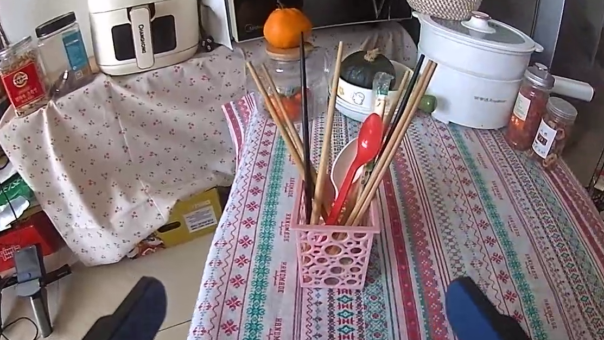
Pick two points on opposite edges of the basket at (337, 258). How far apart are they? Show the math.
True size ~ 7.0 cm
Edges: (295, 233), (372, 242)
Size in the image = sqrt((372 - 295)**2 + (242 - 233)**2) = 78 px
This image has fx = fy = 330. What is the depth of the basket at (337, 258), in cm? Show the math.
Distance from the camera = focal length * true size / size in the image = 330 * 7.0 / 78 = 29.6 cm
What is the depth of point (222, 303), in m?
0.327
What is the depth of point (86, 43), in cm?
55.5
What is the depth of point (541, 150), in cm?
46.2
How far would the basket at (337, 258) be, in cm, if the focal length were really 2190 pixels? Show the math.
Distance from the camera = focal length * true size / size in the image = 2190 * 7.0 / 78 = 196.5 cm
